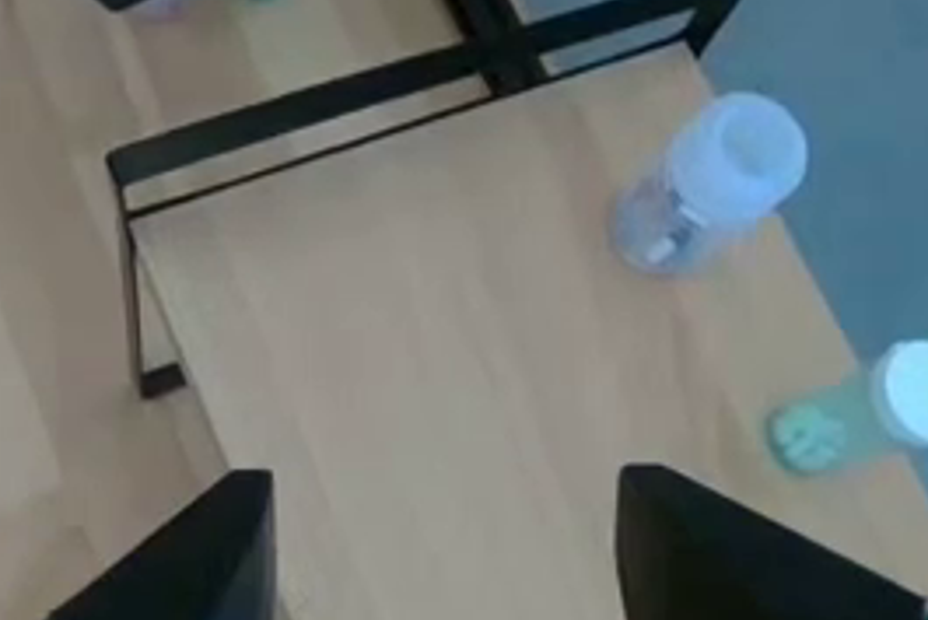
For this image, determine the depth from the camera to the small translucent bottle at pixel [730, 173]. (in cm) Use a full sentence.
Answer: From the viewpoint of this photo, the small translucent bottle at pixel [730, 173] is 29.9cm away.
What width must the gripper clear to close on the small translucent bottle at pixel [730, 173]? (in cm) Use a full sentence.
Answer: The small translucent bottle at pixel [730, 173] measures 3.0cm across.
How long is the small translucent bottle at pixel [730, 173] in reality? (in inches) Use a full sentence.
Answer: The true length of the small translucent bottle at pixel [730, 173], not its pixel size, is 2.6in.
